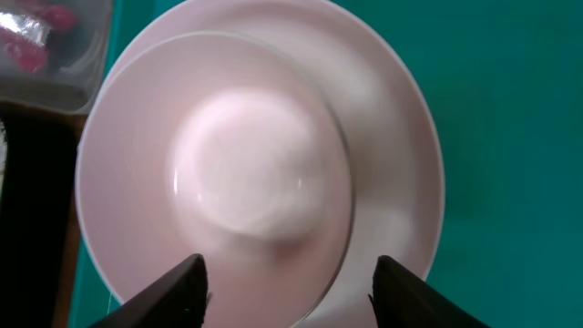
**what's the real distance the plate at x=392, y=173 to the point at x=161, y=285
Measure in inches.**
3.6in

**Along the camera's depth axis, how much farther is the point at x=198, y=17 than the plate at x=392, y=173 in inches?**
0.9in

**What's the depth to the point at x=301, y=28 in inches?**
5.0in

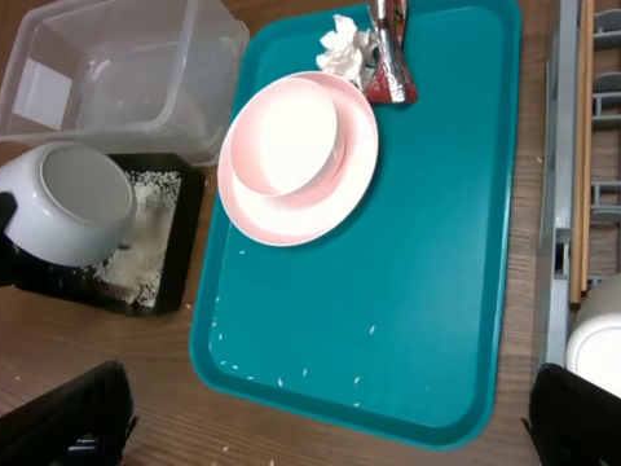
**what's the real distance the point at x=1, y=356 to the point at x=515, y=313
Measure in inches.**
27.0in

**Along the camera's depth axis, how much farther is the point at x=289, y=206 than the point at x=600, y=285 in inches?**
6.3in

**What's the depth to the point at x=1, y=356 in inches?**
24.5in

